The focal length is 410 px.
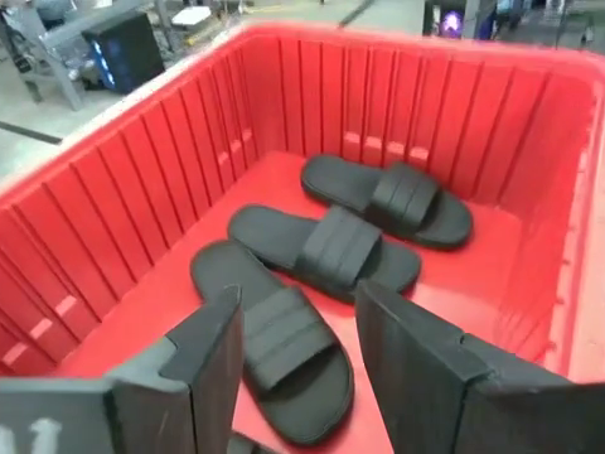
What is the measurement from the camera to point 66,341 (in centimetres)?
41.9

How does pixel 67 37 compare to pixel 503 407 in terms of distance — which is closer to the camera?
pixel 503 407

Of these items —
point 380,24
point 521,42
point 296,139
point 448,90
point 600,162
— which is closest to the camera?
point 600,162

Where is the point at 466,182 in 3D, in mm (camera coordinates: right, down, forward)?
(214, -59, 557)

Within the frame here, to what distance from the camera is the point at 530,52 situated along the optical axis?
0.438 m

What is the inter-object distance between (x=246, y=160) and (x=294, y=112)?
0.339ft

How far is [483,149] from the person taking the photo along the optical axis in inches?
20.31

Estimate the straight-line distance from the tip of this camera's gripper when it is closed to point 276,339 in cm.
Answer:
28.4

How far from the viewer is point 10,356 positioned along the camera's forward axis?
365 mm

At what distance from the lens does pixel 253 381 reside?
0.373m

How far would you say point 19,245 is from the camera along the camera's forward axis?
0.344 metres

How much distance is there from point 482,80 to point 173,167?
1.204ft

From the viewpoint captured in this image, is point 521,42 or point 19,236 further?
point 521,42

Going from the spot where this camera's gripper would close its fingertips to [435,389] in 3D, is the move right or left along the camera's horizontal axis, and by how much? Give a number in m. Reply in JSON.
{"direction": "right", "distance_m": 0.021}

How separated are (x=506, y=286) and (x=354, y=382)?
215 mm

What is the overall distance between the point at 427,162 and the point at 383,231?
4.55 inches

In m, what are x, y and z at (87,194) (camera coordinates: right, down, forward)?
(-0.216, -0.032, 0.392)

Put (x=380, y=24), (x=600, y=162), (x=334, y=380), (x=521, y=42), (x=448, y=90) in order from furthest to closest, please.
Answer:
(x=380, y=24) → (x=521, y=42) → (x=448, y=90) → (x=334, y=380) → (x=600, y=162)

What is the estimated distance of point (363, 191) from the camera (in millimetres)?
568

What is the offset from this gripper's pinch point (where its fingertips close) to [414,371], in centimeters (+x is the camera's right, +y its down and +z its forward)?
(2.0, 0.6, -3.5)

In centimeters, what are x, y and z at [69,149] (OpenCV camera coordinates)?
(-22.1, -7.4, 36.8)

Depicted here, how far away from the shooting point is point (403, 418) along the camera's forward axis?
80 mm

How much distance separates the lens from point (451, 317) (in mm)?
452

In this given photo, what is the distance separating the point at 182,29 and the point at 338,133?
3919 mm

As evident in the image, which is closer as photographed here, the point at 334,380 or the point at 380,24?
the point at 334,380

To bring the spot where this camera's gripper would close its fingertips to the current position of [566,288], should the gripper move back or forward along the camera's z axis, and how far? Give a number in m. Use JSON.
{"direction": "forward", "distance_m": 0.136}

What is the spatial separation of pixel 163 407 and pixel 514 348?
309 mm
